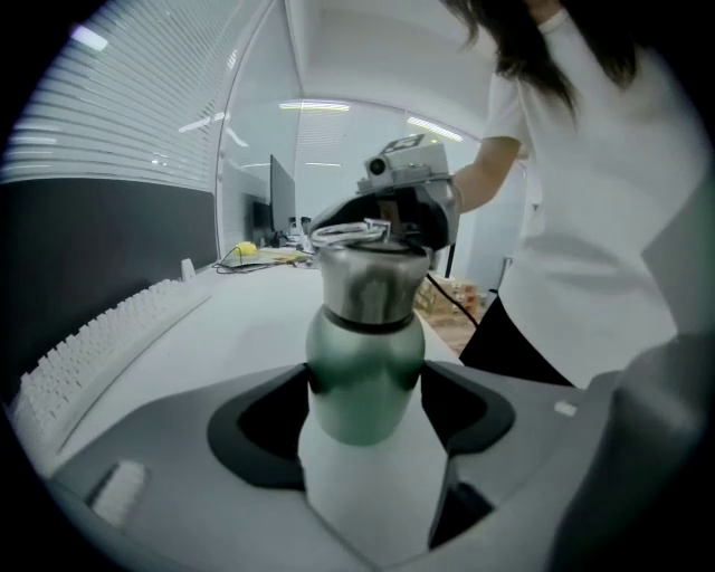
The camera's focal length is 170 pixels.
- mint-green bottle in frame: 1
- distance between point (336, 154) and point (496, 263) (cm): 252.5
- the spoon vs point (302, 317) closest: No spoon visible
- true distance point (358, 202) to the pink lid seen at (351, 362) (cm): Not in view
